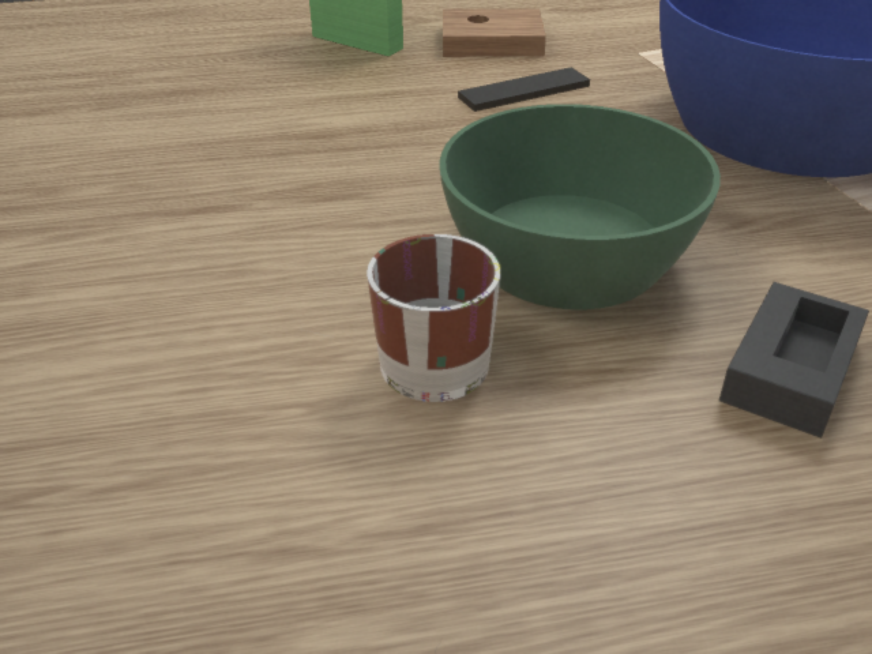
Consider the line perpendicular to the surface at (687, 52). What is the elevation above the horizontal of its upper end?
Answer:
9°.
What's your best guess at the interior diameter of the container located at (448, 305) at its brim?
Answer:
5.3 centimeters.
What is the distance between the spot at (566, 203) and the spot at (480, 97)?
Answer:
15.4 centimeters.
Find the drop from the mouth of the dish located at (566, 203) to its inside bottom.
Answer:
4.8 centimeters.
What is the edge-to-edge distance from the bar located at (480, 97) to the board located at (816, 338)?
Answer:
26.7 centimeters.
